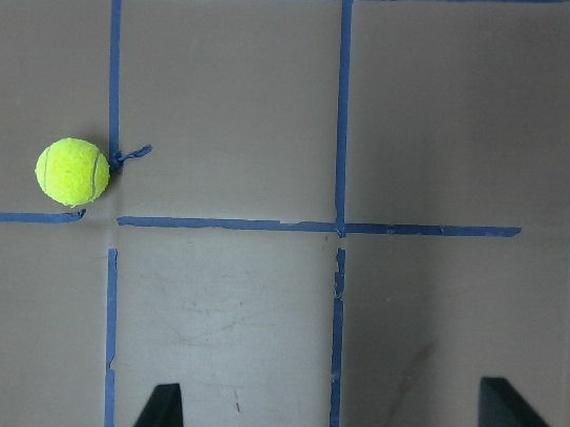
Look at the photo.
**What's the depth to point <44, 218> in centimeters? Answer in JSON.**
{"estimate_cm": 51.8}

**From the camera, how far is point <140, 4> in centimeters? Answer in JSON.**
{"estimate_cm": 50.6}

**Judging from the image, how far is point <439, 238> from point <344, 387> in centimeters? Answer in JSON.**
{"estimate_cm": 18.4}

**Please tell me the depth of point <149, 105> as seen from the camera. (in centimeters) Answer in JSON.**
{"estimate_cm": 50.9}

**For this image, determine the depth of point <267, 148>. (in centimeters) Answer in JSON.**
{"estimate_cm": 50.5}

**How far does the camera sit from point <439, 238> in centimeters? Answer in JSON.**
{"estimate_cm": 49.8}

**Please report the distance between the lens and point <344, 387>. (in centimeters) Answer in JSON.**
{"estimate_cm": 50.8}

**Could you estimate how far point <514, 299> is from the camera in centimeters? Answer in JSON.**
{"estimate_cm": 49.6}

